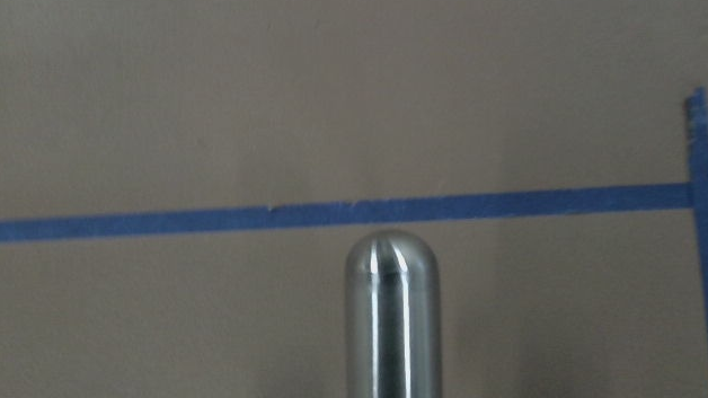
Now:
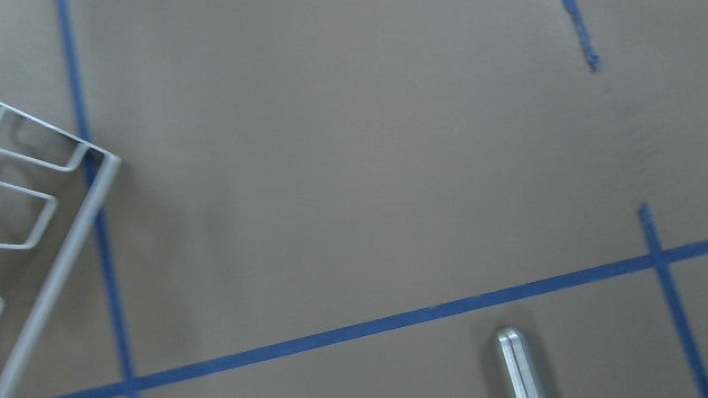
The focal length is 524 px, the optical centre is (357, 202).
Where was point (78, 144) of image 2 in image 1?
out of view
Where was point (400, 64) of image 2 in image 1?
out of view
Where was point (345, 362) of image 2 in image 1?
out of view
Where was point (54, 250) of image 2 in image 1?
out of view
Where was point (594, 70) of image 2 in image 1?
out of view
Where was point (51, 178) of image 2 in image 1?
out of view
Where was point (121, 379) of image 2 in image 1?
out of view
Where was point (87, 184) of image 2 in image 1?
out of view
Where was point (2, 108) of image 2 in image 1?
out of view
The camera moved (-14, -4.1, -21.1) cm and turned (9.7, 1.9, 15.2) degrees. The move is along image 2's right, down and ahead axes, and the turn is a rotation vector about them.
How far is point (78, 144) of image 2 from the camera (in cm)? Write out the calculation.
Same point in image 1: out of view, so can't triangulate
Depth ≈ 44.9 cm
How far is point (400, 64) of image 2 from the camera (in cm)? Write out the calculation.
Same point in image 1: out of view, so can't triangulate
Depth ≈ 43.6 cm
